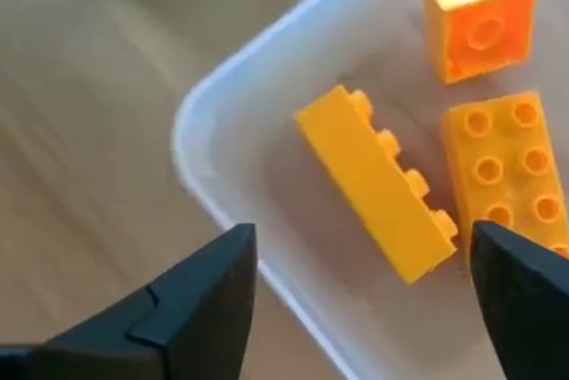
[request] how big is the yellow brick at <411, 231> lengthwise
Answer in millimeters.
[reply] About 65 millimeters.
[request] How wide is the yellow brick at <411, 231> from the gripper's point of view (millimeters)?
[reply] About 19 millimeters.
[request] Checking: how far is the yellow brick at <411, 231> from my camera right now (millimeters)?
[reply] About 156 millimeters.
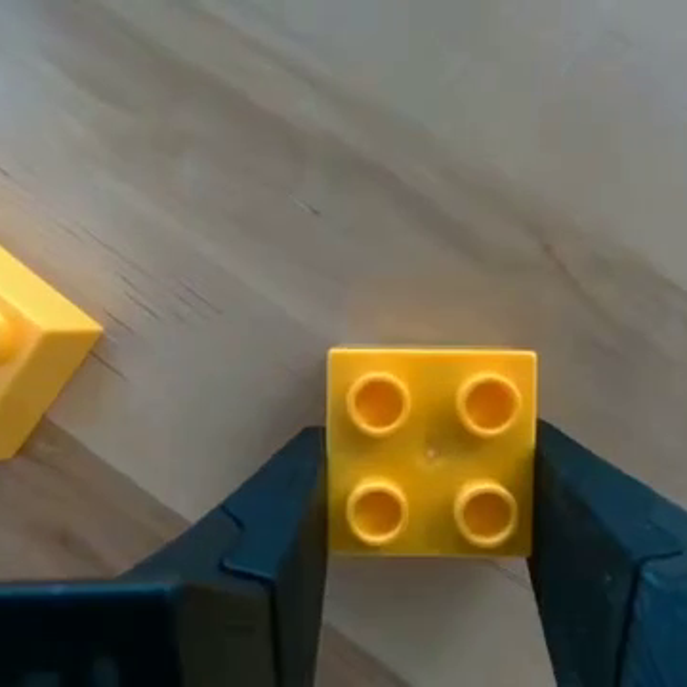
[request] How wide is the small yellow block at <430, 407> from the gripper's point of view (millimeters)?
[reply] About 31 millimeters.
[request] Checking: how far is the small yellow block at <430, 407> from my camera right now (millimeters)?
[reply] About 92 millimeters.
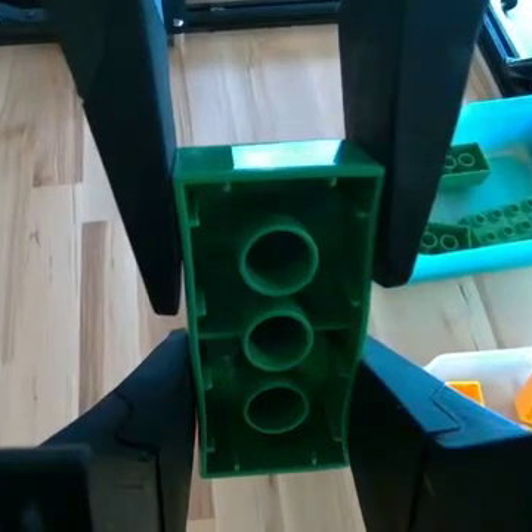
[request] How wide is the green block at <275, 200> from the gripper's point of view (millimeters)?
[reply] About 31 millimeters.
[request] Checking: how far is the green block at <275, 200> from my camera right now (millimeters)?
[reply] About 79 millimeters.
